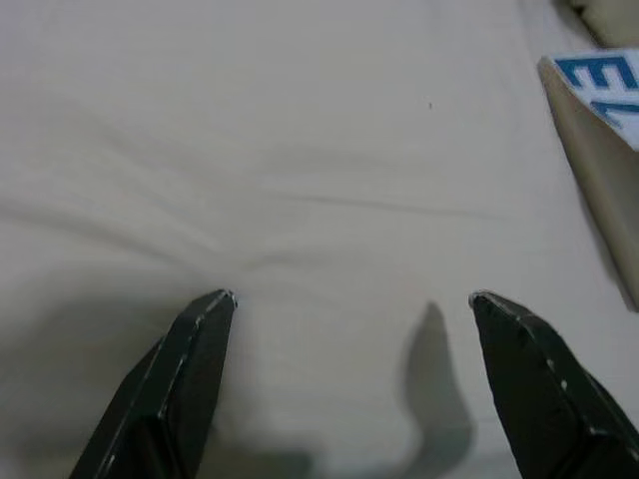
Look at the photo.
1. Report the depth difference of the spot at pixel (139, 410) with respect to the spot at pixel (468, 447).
-5.7 centimeters
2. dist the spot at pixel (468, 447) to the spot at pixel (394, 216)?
7.8 centimeters
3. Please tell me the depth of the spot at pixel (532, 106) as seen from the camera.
23.0 centimeters
